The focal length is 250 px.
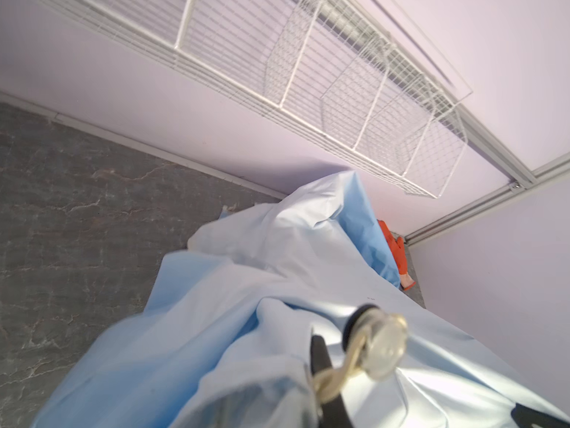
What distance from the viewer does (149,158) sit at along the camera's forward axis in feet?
1.668

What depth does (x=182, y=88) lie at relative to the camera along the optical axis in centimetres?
44.6

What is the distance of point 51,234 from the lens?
380 millimetres

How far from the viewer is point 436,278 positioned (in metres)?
0.824

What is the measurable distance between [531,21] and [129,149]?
704 millimetres

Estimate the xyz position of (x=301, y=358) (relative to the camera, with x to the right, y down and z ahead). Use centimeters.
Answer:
(0.6, 4.3, 8.0)

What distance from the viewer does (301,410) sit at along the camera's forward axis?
0.063m

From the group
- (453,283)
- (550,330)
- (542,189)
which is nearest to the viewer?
(550,330)

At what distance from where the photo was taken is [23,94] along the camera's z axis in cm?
44.7

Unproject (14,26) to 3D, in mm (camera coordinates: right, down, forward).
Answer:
(-374, -244, 370)

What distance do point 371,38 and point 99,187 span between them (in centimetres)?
48.7

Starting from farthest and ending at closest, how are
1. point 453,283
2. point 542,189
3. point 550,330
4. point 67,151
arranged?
point 453,283, point 542,189, point 550,330, point 67,151

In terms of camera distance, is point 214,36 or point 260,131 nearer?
point 214,36

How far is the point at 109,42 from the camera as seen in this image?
38.7 cm

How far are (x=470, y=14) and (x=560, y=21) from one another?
15.0cm

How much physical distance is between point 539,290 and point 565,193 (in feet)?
0.797

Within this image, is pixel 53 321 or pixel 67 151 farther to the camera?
pixel 67 151

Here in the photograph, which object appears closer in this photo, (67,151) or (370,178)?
(67,151)

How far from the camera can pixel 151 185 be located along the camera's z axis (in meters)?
0.486

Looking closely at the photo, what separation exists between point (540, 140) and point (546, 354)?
0.484 meters

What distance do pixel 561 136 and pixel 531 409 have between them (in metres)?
0.610

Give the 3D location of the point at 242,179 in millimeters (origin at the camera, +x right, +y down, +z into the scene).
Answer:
(-103, -82, 632)

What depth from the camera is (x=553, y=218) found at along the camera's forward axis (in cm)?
60.0
